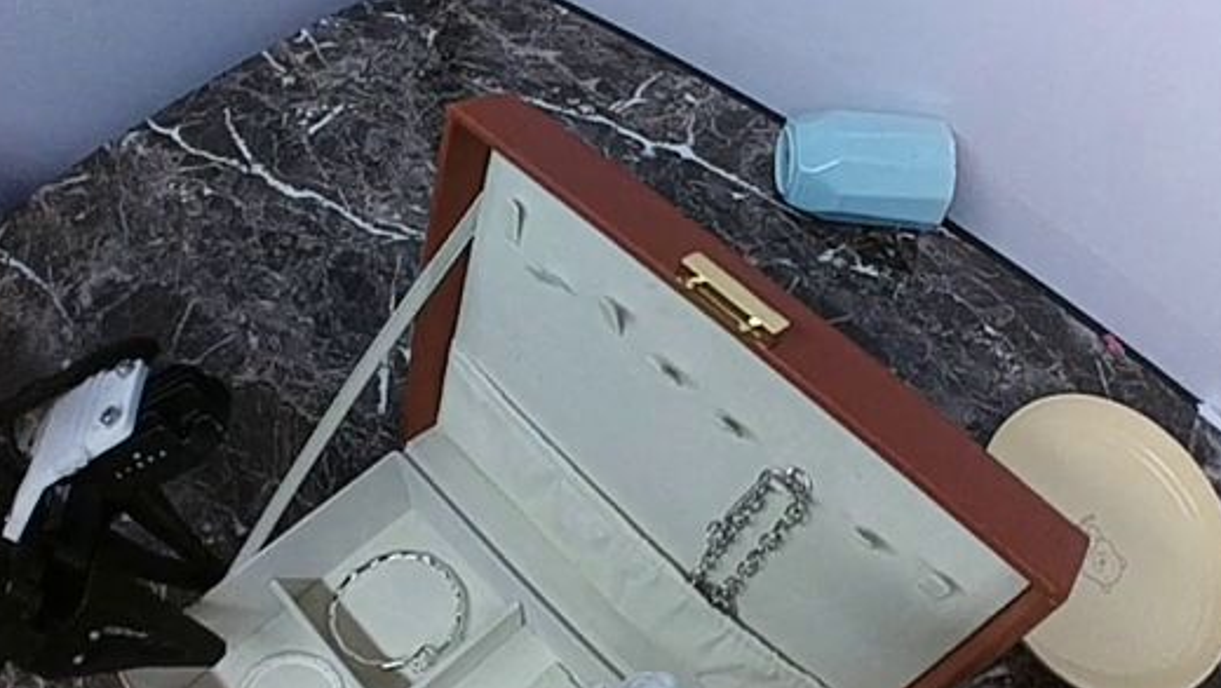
[INFO] point-to-point distance the blue cup at (877, 170)–the cream plate at (1144, 628) (centimeters): 33
[INFO] gripper opening for the blue cup at (877, 170) (centimeters): 7
[INFO] physical length of the blue cup at (877, 170) (centimeters): 12
[INFO] closest between the blue cup at (877, 170) and the cream plate at (1144, 628): cream plate
